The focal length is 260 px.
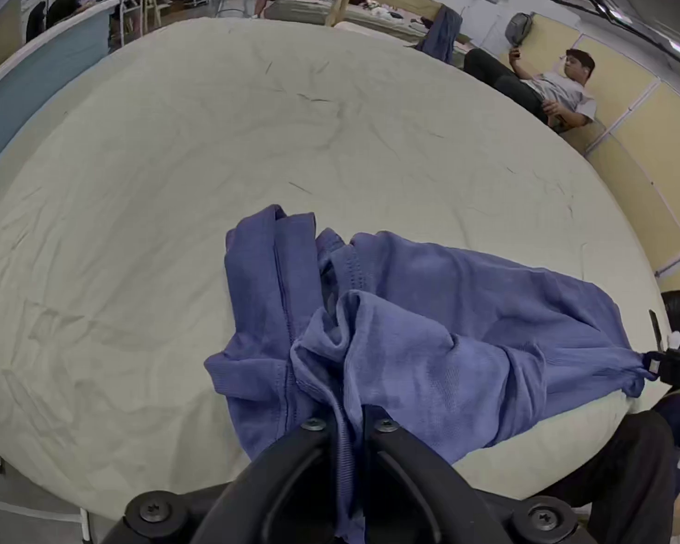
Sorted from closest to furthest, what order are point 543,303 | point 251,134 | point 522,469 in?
point 522,469 → point 543,303 → point 251,134

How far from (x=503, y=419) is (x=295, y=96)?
15.92 inches

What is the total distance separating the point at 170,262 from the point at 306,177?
0.439ft

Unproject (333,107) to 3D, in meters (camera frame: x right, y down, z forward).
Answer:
(-0.011, -0.216, 0.305)

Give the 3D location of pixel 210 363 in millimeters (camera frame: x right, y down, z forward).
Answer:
(-66, 45, 117)

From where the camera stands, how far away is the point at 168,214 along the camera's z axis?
17.6 centimetres

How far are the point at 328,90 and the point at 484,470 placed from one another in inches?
18.53

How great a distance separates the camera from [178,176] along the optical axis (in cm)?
19.6

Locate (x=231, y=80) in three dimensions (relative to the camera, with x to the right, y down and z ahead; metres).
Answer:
(-0.158, -0.277, 0.297)

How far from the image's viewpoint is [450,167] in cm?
30.0

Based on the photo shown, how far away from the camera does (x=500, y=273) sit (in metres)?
0.18

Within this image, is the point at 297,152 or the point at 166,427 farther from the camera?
the point at 297,152

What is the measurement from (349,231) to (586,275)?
392 millimetres

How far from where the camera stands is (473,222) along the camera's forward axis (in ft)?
0.85

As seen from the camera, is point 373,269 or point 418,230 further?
point 418,230

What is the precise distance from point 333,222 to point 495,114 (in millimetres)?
643

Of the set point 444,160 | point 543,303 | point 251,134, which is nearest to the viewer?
point 543,303

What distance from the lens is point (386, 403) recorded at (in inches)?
4.39

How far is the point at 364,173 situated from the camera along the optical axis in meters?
0.25

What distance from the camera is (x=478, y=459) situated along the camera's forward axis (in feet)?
0.46

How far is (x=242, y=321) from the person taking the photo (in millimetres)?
135

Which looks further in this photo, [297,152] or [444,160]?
[444,160]

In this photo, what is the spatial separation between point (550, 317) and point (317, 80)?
438mm
